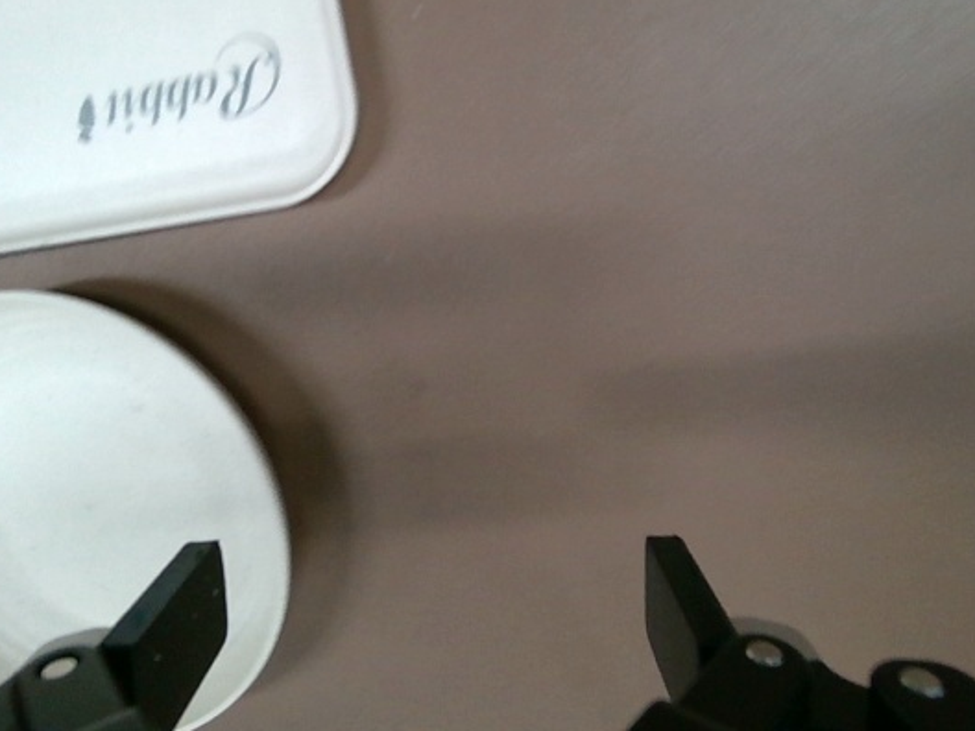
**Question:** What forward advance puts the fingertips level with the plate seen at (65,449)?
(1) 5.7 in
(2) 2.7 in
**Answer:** 1

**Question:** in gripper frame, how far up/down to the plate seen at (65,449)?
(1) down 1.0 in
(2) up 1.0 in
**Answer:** 1

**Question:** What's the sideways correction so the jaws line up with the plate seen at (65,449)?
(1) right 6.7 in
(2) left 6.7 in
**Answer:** 2

